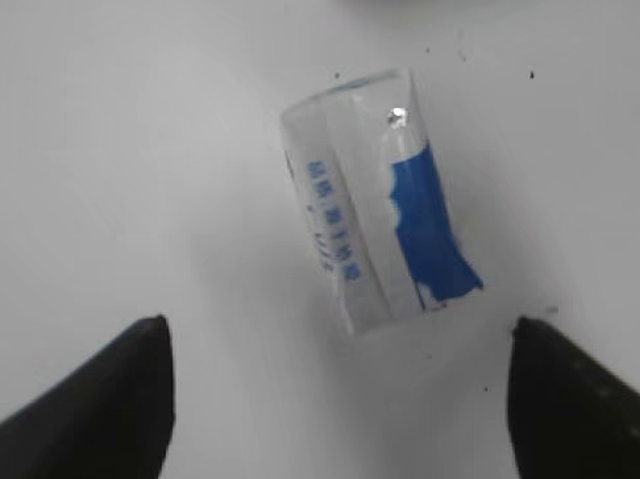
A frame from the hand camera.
depth reading for the spot at (404, 344)	28.0 cm.
farther one between the spot at (473, 279) and the spot at (148, 195)	The spot at (148, 195).
the spot at (220, 444) camera range	28.2 cm.
the spot at (578, 207) distance from the spot at (148, 195)	18.2 cm.
distance from camera to the spot at (578, 207)	27.6 cm.
the spot at (277, 392) camera distance	28.0 cm.
distance the spot at (277, 392) to the spot at (473, 279)	13.3 cm.
